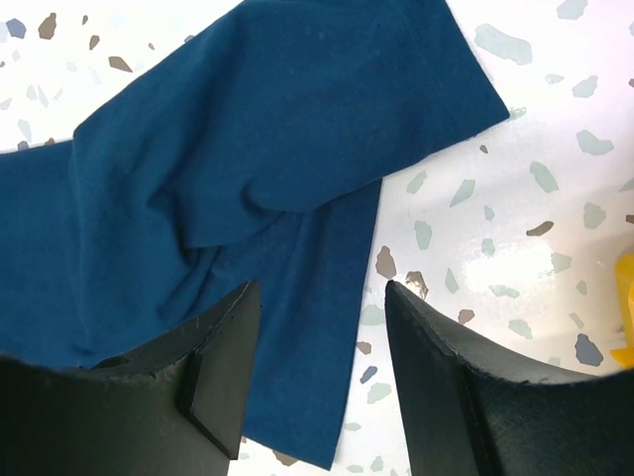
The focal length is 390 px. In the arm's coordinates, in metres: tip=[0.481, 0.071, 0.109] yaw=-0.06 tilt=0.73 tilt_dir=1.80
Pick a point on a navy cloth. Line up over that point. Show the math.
Navy cloth: pixel (232, 169)
Going straight down, the gripper lands at: (359, 247)
Gap right in the image ~ -0.078 m
Gap up in the image ~ 0.046 m
Image right, in the arm's axes = (cos(yaw), sin(yaw)) = (cos(-0.06), sin(-0.06)) = (0.998, -0.060)
Image up, in the arm's axes = (-sin(yaw), cos(yaw)) = (0.060, 0.998)
Move = gap right * image right + gap up * image up = -0.078 * (0.998, -0.060) + 0.046 * (0.060, 0.998) = (-0.075, 0.051) m
New position = tip + move = (0.481, 0.071) + (-0.075, 0.051) = (0.406, 0.122) m
Distance to move = sqrt((-0.075)**2 + 0.051**2) = 0.091 m
Lined up before the move (within 0.02 m)? 0.091 >= 0.02, so no
